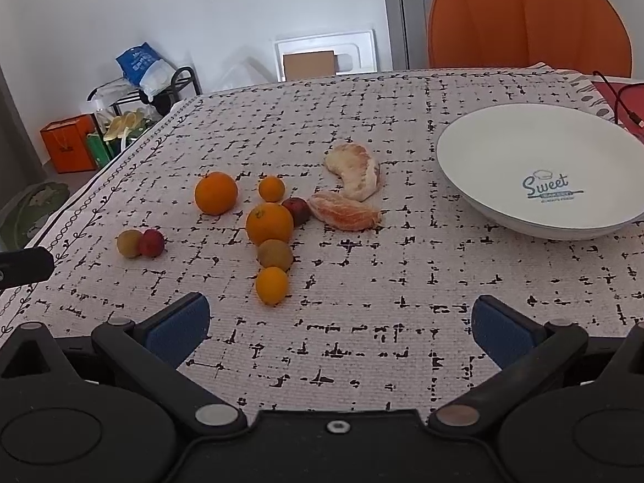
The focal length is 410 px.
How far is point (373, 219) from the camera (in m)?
0.330
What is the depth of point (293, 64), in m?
1.837
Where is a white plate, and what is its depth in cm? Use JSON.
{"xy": [548, 171], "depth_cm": 34.8}
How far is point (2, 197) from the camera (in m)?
2.046
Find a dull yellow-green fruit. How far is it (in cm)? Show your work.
Position in the image: (273, 253)
Edges: (257, 251), (293, 257)
Span in pixels = sqrt((293 - 257)^2 + (257 - 251)^2) = 36 px
Real span ≈ 2.7 cm
Distance from the camera = focal length * real span / span in pixels = 410 * 2.7 / 36 = 30.8 cm
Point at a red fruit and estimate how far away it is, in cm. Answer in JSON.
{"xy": [150, 246], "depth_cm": 33.6}
